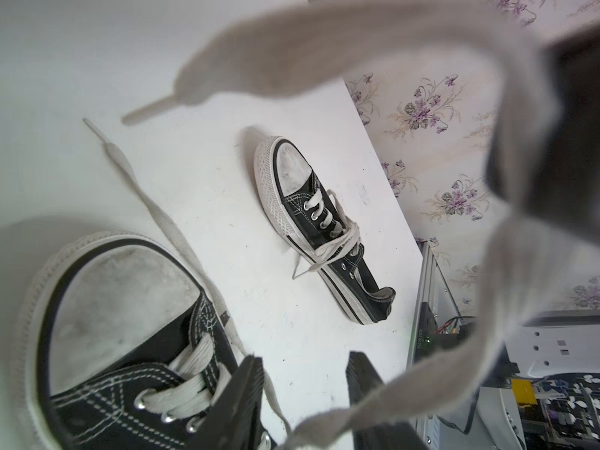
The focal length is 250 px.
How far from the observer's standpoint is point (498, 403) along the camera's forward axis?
2.004 ft

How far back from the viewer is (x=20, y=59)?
0.149 meters

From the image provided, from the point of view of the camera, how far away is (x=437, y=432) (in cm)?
43.5

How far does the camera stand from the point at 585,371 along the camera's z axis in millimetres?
313

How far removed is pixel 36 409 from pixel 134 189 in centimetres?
11.7

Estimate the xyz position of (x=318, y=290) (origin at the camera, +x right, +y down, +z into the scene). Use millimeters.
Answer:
(22, 72, 296)

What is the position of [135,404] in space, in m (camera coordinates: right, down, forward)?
(-0.077, 0.079, 0.122)

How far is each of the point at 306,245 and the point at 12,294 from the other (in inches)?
8.08

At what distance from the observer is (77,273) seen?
115 mm

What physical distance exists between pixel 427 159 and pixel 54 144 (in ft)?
2.243

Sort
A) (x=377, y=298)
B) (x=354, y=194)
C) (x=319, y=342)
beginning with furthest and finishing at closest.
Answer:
(x=354, y=194) > (x=377, y=298) > (x=319, y=342)

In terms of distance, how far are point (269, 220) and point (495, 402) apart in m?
0.755

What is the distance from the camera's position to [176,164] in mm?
204

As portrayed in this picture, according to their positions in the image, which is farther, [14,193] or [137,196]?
[137,196]

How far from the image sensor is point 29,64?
152 millimetres

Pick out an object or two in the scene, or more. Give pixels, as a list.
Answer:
- long flat white-grey lace [341, 38]

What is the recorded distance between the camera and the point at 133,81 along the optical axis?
0.640ft

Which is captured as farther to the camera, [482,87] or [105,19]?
[482,87]
